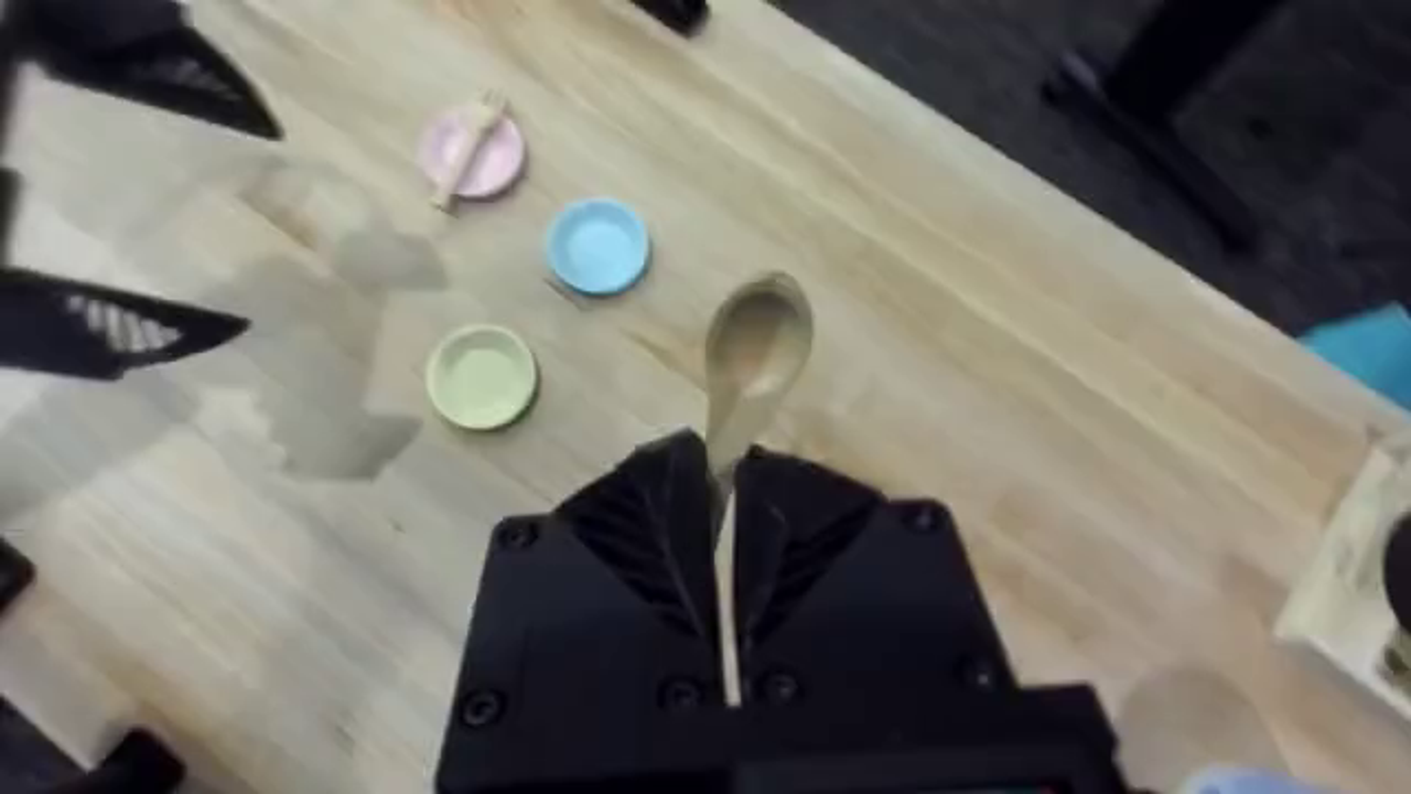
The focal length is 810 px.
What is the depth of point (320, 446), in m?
0.591
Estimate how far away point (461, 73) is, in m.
0.669
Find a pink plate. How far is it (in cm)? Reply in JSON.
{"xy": [497, 164], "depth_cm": 64.4}
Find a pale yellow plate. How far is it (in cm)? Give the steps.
Position in the image: (481, 373)
Endpoints: (444, 340), (519, 415)
Span in pixels = sqrt((519 - 444)**2 + (415 - 340)**2) = 106 px
True span ~ 8.2 cm
Depth = focal length * true span / span in pixels = 810 * 8.2 / 106 = 62.7 cm
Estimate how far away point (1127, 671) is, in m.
0.581
